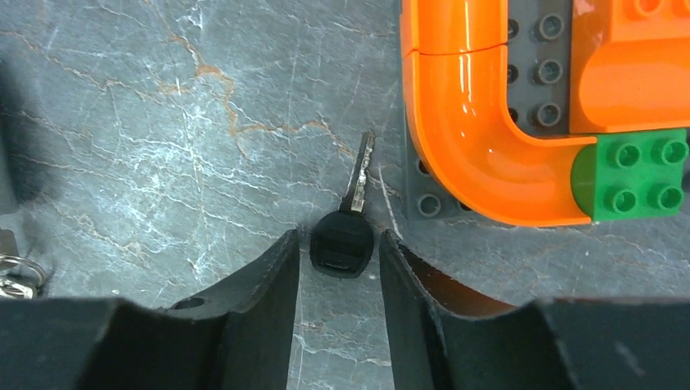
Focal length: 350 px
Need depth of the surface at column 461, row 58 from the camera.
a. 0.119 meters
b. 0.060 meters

a

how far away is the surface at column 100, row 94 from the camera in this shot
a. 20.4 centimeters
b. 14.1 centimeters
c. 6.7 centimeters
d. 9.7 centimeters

b

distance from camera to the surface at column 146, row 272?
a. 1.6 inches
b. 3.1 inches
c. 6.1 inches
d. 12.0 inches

c

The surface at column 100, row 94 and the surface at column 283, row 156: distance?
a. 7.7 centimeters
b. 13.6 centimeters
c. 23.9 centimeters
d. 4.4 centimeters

a

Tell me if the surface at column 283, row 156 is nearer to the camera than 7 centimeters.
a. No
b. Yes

a

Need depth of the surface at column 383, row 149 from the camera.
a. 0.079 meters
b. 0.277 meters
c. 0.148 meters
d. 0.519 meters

c

